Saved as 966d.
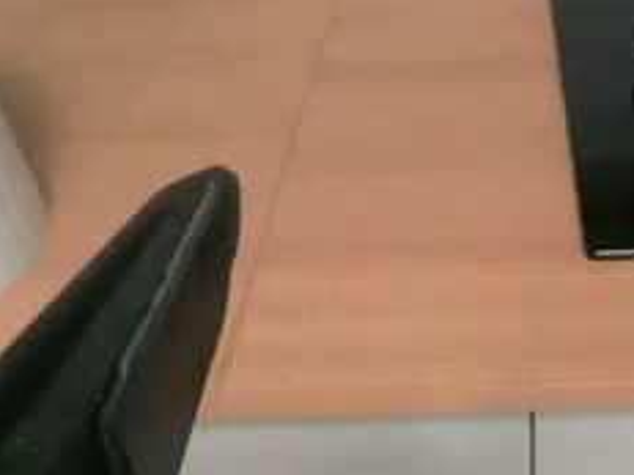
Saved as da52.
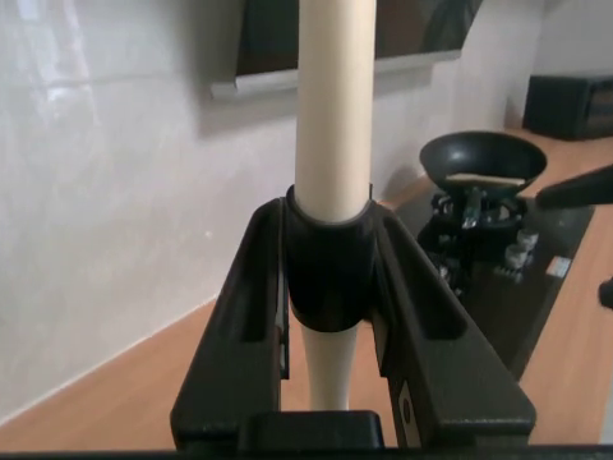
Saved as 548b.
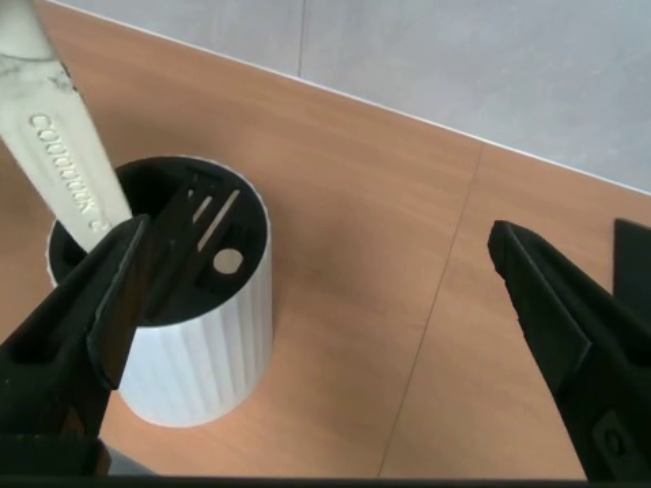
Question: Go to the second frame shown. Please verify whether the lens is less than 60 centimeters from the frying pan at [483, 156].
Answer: No

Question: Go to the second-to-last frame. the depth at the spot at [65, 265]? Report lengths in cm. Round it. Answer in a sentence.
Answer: The distance from the camera to the spot at [65, 265] is 56 centimeters.

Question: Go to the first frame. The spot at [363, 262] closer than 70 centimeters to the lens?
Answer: Yes

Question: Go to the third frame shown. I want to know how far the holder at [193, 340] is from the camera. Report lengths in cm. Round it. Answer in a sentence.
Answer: The camera sees the holder at [193, 340] at a depth of 29 centimeters.

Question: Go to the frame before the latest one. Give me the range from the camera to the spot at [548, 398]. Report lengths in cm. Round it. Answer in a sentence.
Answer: The distance from the camera to the spot at [548, 398] is 54 centimeters.

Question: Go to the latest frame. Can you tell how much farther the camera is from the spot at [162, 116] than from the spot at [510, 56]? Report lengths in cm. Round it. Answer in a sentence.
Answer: How much farther the spot at [162, 116] is than the spot at [510, 56] from the camera: 13 centimeters.

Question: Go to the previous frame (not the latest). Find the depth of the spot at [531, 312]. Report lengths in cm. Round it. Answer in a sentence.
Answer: The distance between the lens and the spot at [531, 312] is 69 centimeters.

